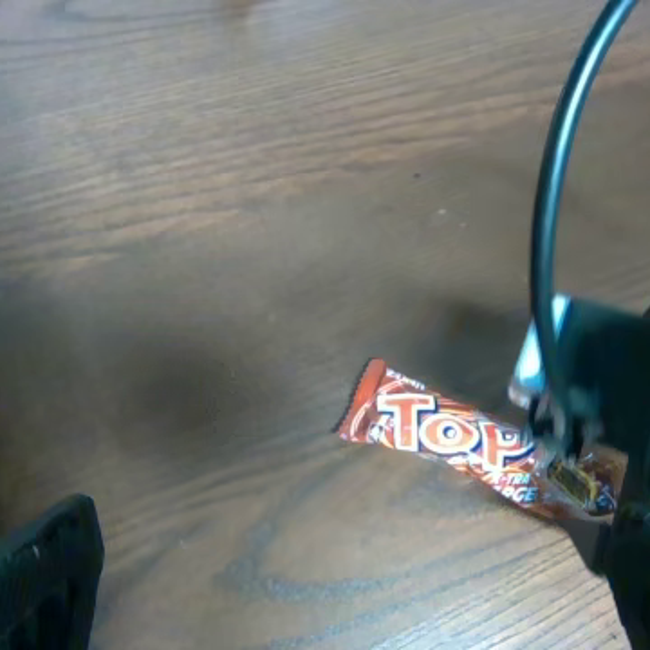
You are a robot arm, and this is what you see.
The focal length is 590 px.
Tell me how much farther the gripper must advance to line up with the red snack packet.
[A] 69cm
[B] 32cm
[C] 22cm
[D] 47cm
[C] 22cm

